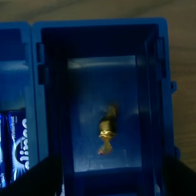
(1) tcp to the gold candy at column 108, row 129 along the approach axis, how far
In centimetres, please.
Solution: 8.4
